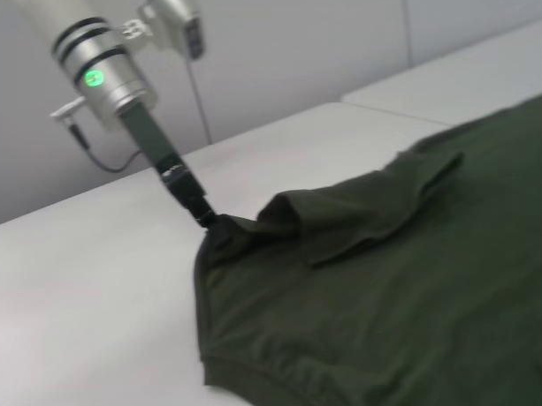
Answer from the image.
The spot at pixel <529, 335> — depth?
31.3 centimetres

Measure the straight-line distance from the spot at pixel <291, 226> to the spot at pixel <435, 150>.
21.7 centimetres

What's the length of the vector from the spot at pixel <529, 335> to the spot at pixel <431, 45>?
80.9 centimetres

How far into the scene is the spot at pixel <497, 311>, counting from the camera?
33.9 centimetres

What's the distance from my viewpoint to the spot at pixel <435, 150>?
59.9 centimetres

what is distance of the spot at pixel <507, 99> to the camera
70.6 centimetres

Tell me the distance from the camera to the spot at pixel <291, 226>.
48.5 centimetres

